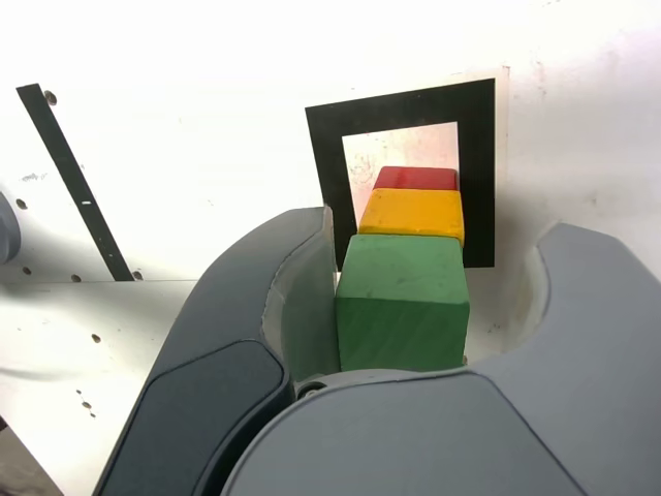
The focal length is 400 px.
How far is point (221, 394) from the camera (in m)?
0.066
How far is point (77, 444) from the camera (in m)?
0.485
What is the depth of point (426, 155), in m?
0.218
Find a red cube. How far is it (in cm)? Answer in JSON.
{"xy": [398, 178], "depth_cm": 20.8}
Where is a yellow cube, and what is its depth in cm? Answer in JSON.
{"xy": [418, 212], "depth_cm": 16.3}
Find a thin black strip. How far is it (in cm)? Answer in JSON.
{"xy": [31, 93], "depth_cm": 25.8}
